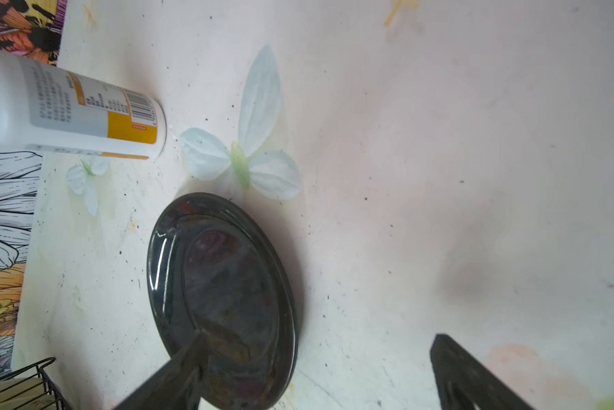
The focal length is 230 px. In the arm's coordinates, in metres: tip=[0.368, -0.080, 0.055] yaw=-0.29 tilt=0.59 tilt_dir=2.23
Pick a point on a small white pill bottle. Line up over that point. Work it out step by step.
Small white pill bottle: pixel (81, 113)
Spot straight below the gripper: (353, 301)
Error right in the image ≈ -0.162 m
Error up in the image ≈ 0.104 m
Image right, in the arm's axes = (cos(yaw), sin(yaw)) = (cos(-0.29), sin(-0.29)) = (0.958, -0.286)
Image up, in the arm's axes = (-sin(yaw), cos(yaw)) = (0.286, 0.958)
Move = error right · image right + error up · image up = -0.162 · (0.958, -0.286) + 0.104 · (0.286, 0.958) = (-0.125, 0.146) m
New position = tip + move = (0.368, -0.080) + (-0.125, 0.146) = (0.243, 0.066) m
Length of the move = √((-0.125)² + 0.146²) = 0.192 m
Already lined up (within 0.02 m)? 0.192 ≥ 0.02, so no
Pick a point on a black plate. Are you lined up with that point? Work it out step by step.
Black plate: pixel (219, 298)
Spot straight below the gripper: (353, 301)
Error right in the image ≈ -0.105 m
Error up in the image ≈ -0.019 m
Image right, in the arm's axes = (cos(yaw), sin(yaw)) = (cos(-0.29), sin(-0.29)) = (0.958, -0.286)
Image up, in the arm's axes = (-sin(yaw), cos(yaw)) = (0.286, 0.958)
Move = error right · image right + error up · image up = -0.105 · (0.958, -0.286) + (-0.019) · (0.286, 0.958) = (-0.106, 0.012) m
New position = tip + move = (0.368, -0.080) + (-0.106, 0.012) = (0.262, -0.068) m
Length of the move = √((-0.106)² + 0.012²) = 0.107 m
Lined up (within 0.02 m)? 0.107 ≥ 0.02, so no
